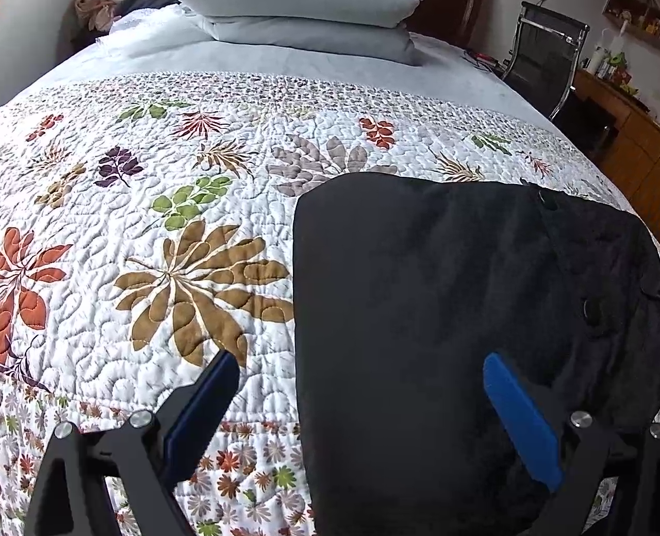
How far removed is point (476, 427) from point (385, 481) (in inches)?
2.23

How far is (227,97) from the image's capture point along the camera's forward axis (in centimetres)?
47.0

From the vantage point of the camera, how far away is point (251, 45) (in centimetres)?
70.7

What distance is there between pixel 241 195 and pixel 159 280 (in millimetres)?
127

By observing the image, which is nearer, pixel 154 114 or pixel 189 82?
pixel 154 114

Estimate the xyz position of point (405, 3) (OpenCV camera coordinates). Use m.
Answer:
(0.183, -0.733, 0.630)

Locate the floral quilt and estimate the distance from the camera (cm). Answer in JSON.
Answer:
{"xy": [153, 250], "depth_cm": 23.5}

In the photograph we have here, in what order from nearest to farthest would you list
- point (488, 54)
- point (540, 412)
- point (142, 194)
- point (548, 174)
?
point (540, 412) < point (142, 194) < point (548, 174) < point (488, 54)

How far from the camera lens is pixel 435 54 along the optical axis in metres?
1.016

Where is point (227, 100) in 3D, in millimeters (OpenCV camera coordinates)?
(-180, -280, 464)

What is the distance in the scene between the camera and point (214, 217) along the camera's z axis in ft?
0.902

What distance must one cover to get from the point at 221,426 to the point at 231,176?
25.6 cm

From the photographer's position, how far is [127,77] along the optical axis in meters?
0.486

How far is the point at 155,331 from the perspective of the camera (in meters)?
0.189

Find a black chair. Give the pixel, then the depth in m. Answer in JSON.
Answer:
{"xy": [545, 54], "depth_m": 0.932}

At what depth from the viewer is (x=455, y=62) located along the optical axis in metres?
0.999

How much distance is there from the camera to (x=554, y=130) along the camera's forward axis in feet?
2.431

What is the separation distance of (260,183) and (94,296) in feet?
0.670

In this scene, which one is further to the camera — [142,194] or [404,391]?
[142,194]
